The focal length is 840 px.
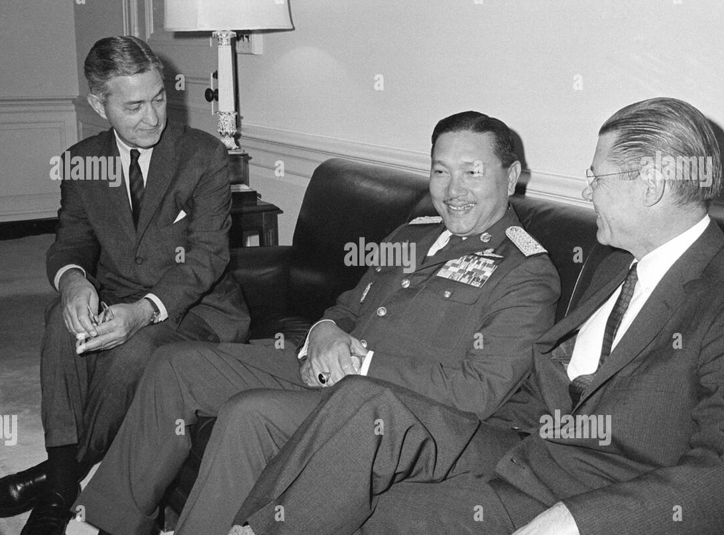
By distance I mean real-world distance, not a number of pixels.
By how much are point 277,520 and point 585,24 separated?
1487 millimetres

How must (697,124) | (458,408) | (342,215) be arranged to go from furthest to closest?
1. (342,215)
2. (458,408)
3. (697,124)

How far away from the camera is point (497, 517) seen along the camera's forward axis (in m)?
1.39

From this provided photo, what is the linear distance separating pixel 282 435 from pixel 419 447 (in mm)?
353

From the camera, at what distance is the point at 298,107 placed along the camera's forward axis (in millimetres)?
3500

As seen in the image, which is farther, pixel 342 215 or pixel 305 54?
pixel 305 54

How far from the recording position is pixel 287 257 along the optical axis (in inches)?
113

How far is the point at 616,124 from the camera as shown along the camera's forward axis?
56.9 inches

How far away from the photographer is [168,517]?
2214 millimetres

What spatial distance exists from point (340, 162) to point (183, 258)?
2.27ft

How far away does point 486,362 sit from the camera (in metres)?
1.70

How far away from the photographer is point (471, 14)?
255 cm

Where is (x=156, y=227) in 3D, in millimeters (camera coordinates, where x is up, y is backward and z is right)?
(114, -2442, -590)

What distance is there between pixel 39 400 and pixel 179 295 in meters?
1.10

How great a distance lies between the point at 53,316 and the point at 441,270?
1069 mm

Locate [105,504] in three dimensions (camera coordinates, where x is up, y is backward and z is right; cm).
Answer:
(-53, -189, -57)

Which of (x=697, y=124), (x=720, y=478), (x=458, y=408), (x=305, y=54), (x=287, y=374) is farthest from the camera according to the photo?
(x=305, y=54)

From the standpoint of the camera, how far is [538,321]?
5.66 ft

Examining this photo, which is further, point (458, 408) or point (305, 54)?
point (305, 54)

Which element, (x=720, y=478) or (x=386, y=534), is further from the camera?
(x=386, y=534)

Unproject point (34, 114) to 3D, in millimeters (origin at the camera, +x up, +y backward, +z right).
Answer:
(1058, -5906, -2266)

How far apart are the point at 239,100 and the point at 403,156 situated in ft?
4.54

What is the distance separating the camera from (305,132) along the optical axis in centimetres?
347
